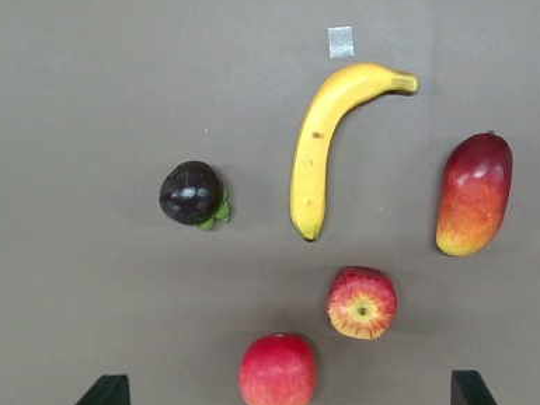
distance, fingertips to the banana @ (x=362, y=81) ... 386 millimetres
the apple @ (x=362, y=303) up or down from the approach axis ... down
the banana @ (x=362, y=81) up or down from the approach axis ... up
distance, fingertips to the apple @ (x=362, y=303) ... 345 millimetres
